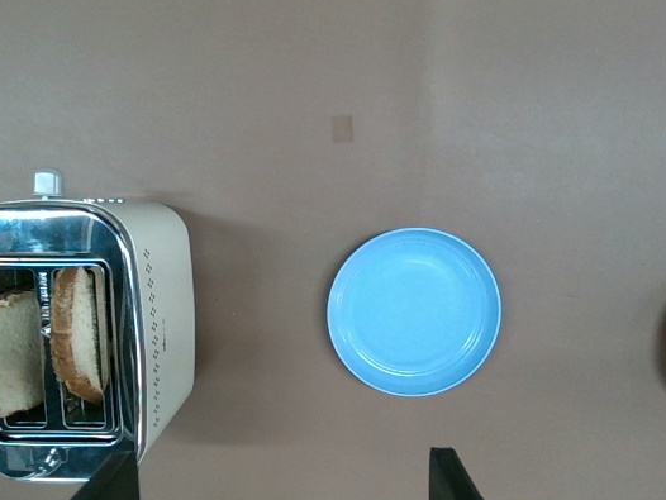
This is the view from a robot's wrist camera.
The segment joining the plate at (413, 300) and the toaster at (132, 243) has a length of 32.1 cm.
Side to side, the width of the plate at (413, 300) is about 20.0 cm.
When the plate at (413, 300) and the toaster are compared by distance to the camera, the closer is the toaster.
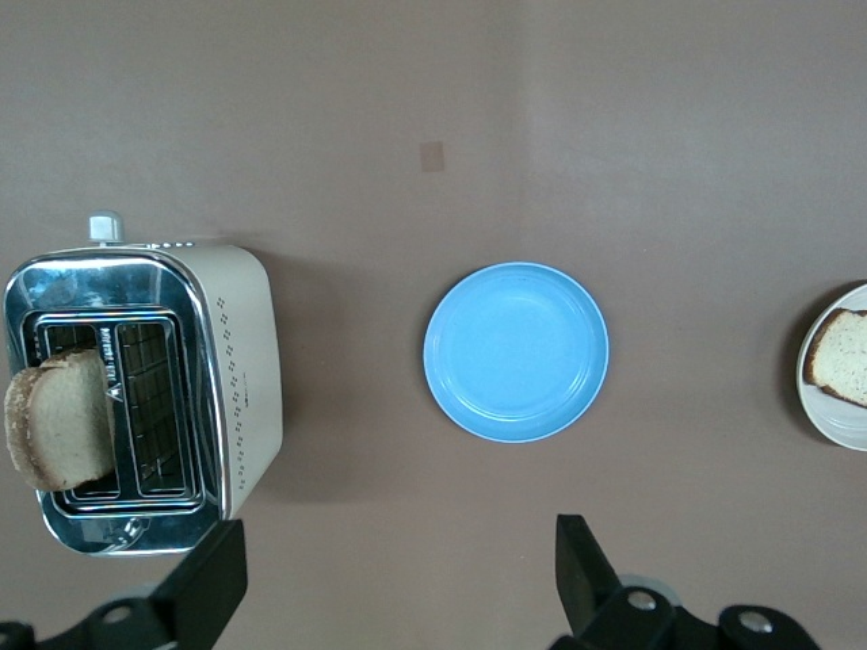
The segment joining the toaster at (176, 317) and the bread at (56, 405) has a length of 10.4 cm.
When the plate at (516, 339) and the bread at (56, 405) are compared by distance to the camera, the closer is the bread.
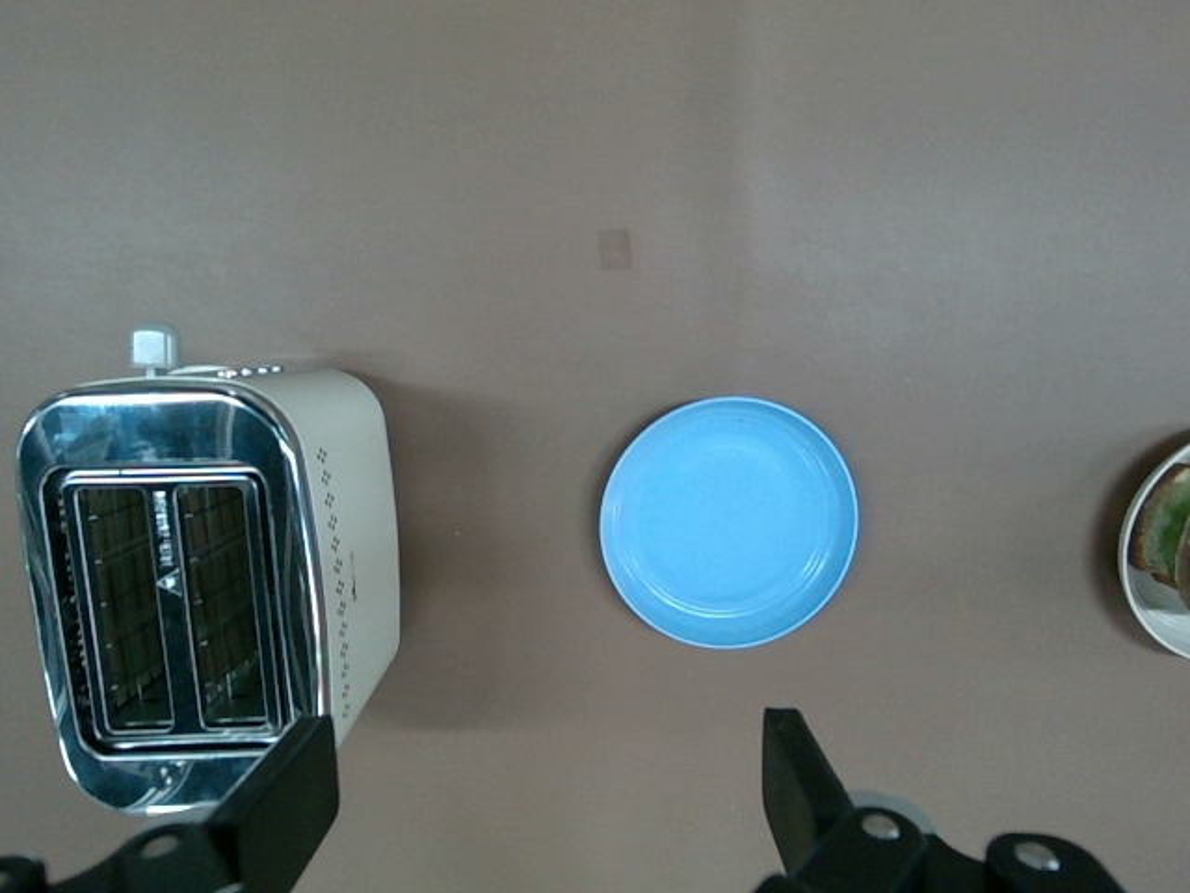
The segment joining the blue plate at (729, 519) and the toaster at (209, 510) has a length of 36.2 cm.
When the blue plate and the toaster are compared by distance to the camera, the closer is the toaster.
